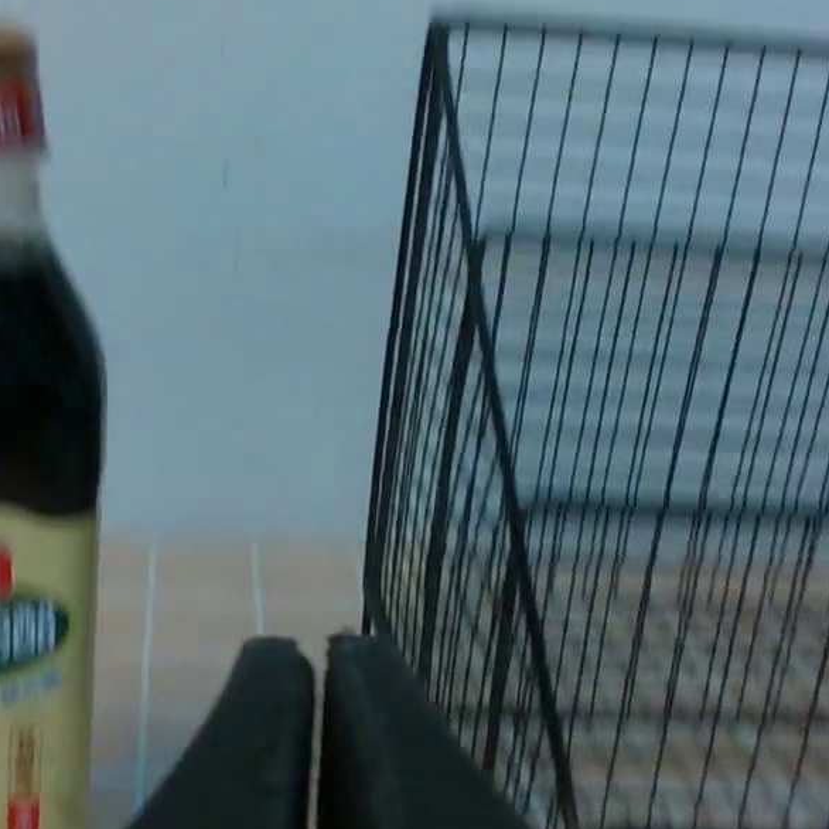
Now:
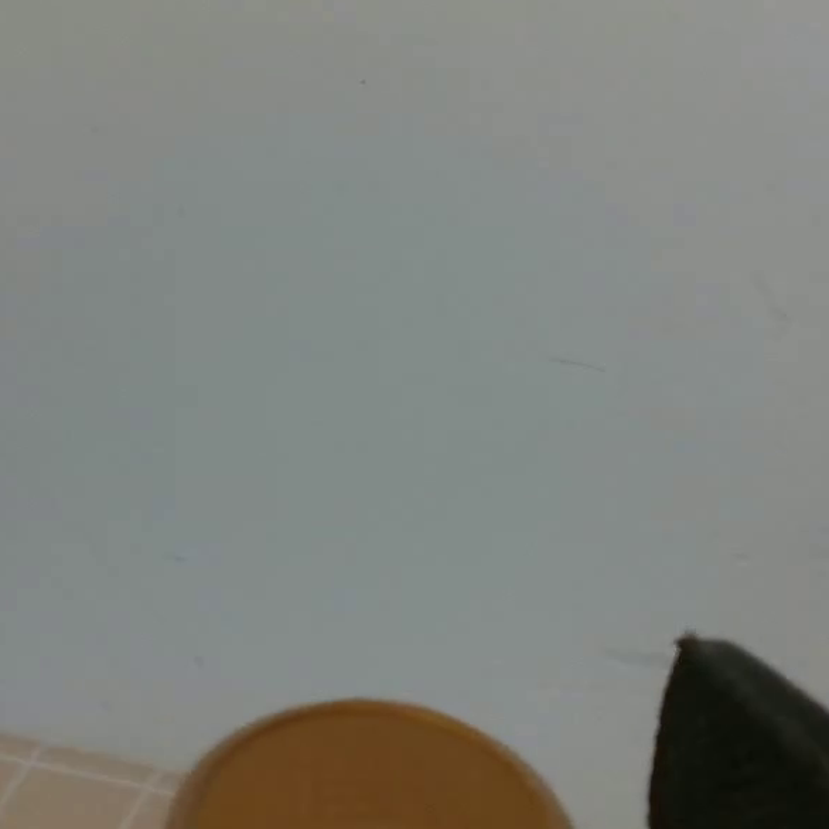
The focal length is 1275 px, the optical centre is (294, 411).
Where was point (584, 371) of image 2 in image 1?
hidden
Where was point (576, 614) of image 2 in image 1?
hidden
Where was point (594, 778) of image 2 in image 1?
hidden
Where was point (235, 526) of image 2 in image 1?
out of view
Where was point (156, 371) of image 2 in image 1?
out of view
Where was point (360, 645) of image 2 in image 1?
out of view
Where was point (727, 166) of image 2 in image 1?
out of view
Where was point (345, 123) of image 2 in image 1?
out of view
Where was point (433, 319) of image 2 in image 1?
out of view
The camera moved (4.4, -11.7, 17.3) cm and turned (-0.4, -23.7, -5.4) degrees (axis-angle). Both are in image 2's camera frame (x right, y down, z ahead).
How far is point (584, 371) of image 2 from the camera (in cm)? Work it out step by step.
Match in image 1: hidden, so can't triangulate
Estimated depth ≈ 35.4 cm
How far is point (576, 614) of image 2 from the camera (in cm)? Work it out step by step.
Match in image 1: hidden, so can't triangulate
Estimated depth ≈ 38.7 cm
